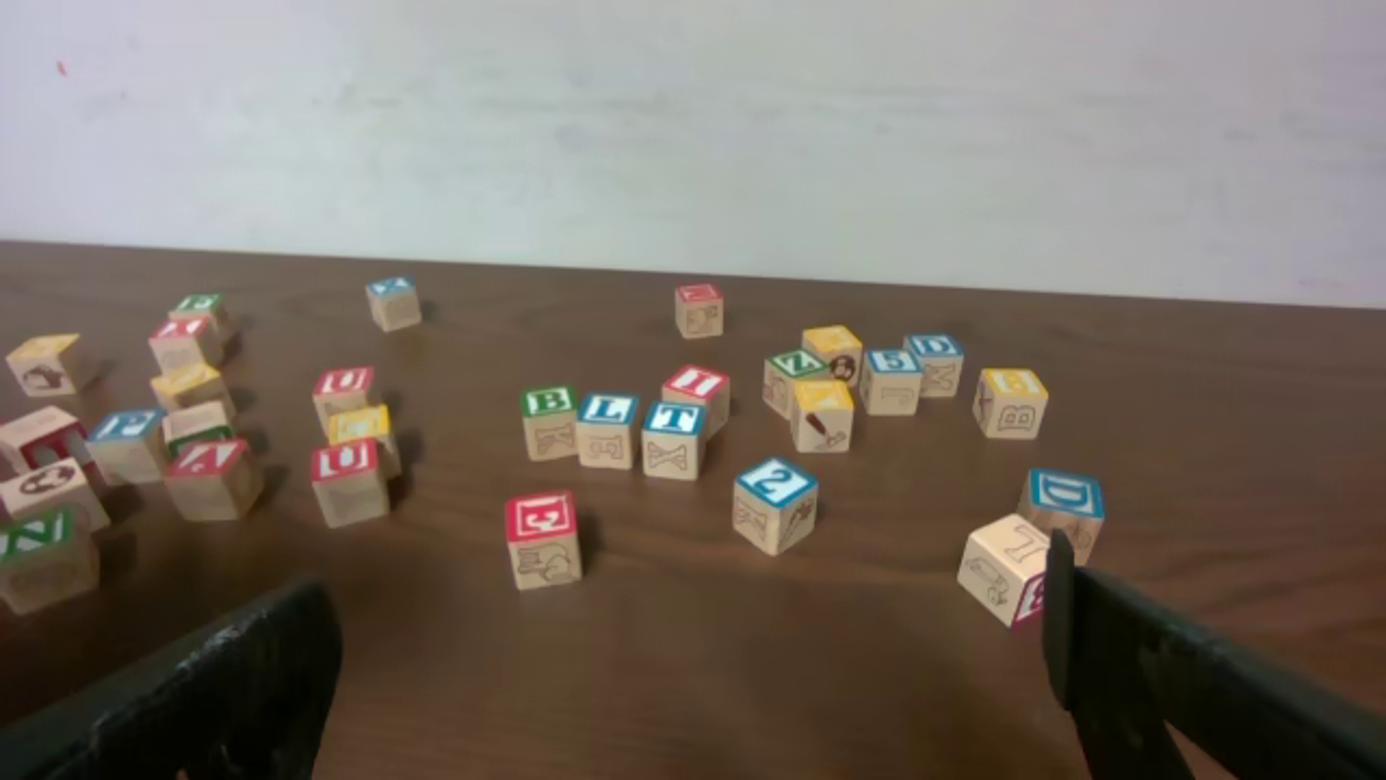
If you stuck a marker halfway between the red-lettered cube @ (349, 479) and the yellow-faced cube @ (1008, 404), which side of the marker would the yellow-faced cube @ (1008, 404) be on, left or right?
right
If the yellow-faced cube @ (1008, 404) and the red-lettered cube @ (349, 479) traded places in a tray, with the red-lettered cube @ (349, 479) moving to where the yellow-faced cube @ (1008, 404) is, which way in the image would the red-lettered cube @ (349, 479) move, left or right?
right
